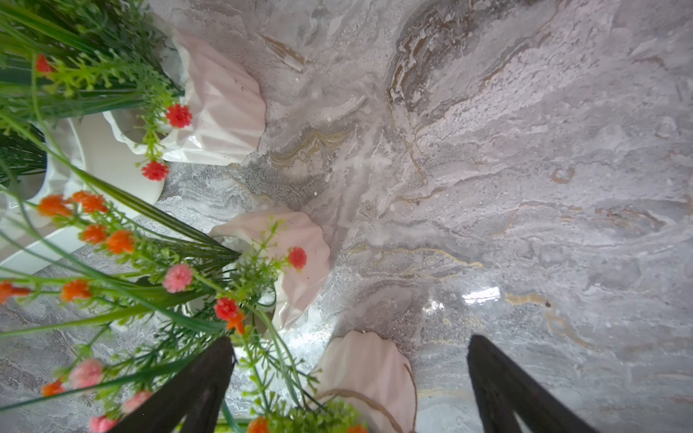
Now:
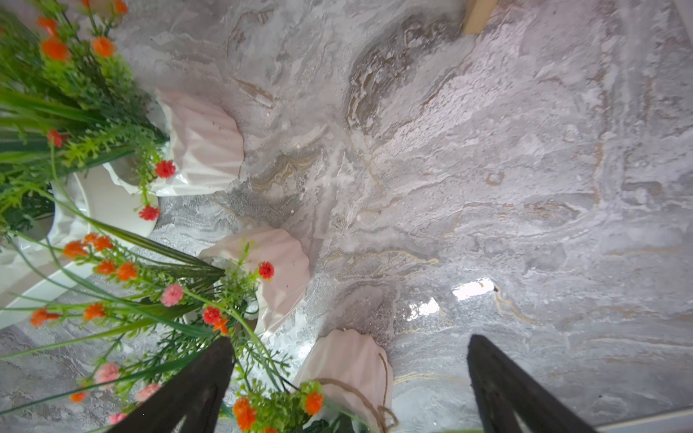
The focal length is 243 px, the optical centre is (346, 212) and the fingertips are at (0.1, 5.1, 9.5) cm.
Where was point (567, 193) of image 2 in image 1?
[651, 199]
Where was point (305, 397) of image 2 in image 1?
[343, 427]
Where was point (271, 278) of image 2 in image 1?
[302, 268]
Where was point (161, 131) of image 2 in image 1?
[175, 84]
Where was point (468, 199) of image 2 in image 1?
[527, 196]
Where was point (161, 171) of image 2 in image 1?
[173, 117]
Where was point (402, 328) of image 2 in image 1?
[431, 338]
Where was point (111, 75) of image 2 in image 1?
out of view
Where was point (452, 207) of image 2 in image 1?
[506, 204]
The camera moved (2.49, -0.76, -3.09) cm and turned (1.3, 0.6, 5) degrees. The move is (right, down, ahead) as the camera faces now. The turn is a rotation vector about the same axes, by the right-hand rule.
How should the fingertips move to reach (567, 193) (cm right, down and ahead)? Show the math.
Match in image 1: (651, 199)
Lens distortion: small
Corrected for the turn = (651, 199) rotated by (-1.3, -0.6, -5) degrees = (642, 179)
Parallax in x = 642 - 567 = 75 px
Pixels from centre = 642 - 346 = 296 px
Depth = (focal length * move right - pixels from centre * move ahead) / parallax = (243 * 2.49 - 296 * (-3.09)) / 75 = (605.07 - (-914.64)) / 75 = 1519.71 / 75 = 20.3 cm
Right of the camera = (x - centre x) * depth / focal length = (567 - 346) * 20.3 / 243 = 18.5 cm
Down from the camera = (y - centre y) * depth / focal length = (193 - 212) * 20.3 / 243 = -1.6 cm
Offset = (right, down, depth) - fingertips = (18.5, -1.6, 20.3) - (0.1, 5.1, 9.5) = (18.4, -6.7, 10.8) cm
Between the fingers? no
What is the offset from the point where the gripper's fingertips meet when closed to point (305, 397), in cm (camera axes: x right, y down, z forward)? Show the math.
Match in image 1: (343, 427)
Lens distortion: small
Corrected for the turn = (343, 427) rotated by (-1.3, -0.6, -5) degrees = (360, 437)
Parallax in x = 360 - 305 = 55 px
Pixels from centre = 360 - 346 = 14 px
Depth = (focal length * move right - pixels from centre * move ahead) / parallax = (243 * 2.49 - 14 * (-3.09)) / 55 = (605.07 - (-43.26)) / 55 = 648.33 / 55 = 11.8 cm
Right of the camera ≈ -2.0 cm
Down from the camera ≈ 8.4 cm
Offset = (right, down, depth) - fingertips = (-2.0, 8.4, 11.8) - (0.1, 5.1, 9.5) = (-2.1, 3.3, 2.3) cm
Between the fingers? no
